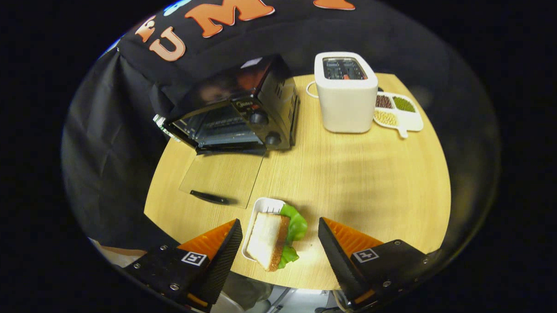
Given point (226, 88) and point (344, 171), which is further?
point (344, 171)

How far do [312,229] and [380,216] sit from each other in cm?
14.8

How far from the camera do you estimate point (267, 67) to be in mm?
264

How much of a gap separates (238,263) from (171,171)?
0.484m

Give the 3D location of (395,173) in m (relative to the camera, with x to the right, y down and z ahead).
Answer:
(0.261, 0.041, 0.259)

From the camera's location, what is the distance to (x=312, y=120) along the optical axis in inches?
15.59

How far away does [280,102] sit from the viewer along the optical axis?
0.305 metres

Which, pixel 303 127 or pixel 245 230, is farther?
pixel 303 127

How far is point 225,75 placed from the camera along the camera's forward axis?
1.028ft

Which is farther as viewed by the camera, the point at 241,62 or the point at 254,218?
the point at 241,62

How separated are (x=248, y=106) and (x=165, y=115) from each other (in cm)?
106.2

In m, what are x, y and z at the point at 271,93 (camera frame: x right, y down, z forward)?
(-0.013, -0.139, 0.267)

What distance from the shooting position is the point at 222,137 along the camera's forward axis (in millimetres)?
426

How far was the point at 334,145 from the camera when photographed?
341 mm

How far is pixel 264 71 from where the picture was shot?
0.839 ft

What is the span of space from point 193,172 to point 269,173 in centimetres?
28.7

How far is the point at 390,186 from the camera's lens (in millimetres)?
252

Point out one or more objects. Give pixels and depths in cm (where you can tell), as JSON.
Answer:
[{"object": "white pop-up toaster", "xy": [346, 93], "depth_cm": 23.2}, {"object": "black toaster oven", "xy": [236, 111]}, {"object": "round wooden table", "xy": [355, 182], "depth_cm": 28.5}, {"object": "small white tray", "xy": [261, 207], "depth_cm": 29.4}]
